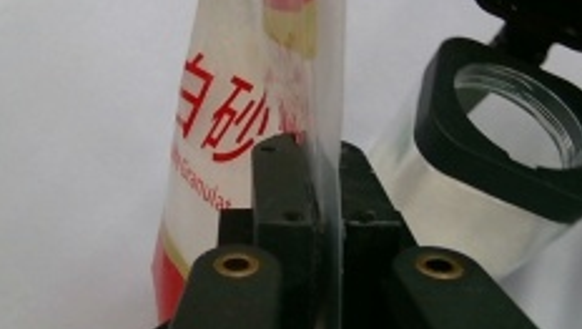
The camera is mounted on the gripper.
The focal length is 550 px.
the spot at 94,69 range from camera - 278 mm
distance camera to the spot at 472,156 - 196 mm
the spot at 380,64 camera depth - 356 mm
